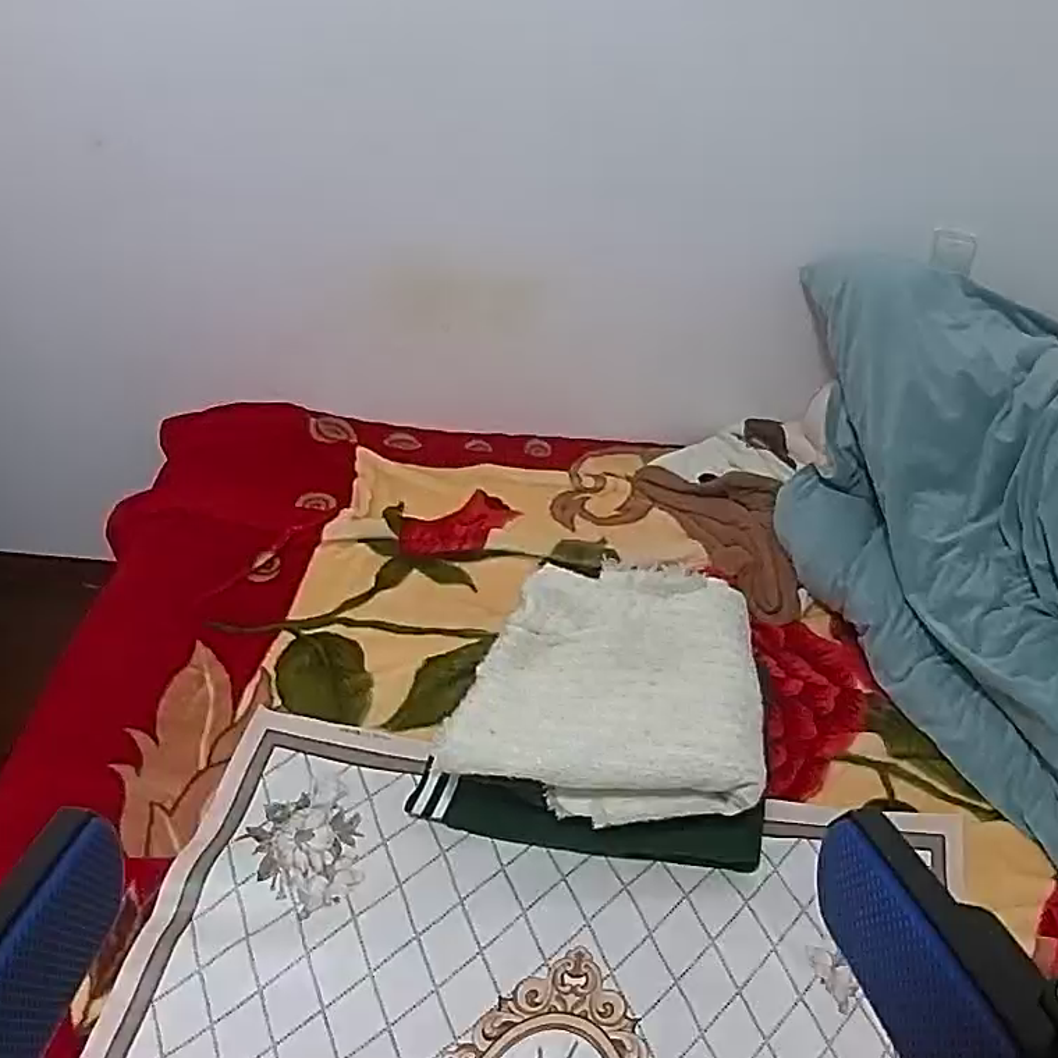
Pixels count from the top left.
Input: how far apart the fluffy white garment at 616,691 and the dark green garment at 476,803
Output: Estimated: 195 millimeters.
Input: Do you know how wide the fluffy white garment at 616,691 is?
Output: Something like 278 millimeters.
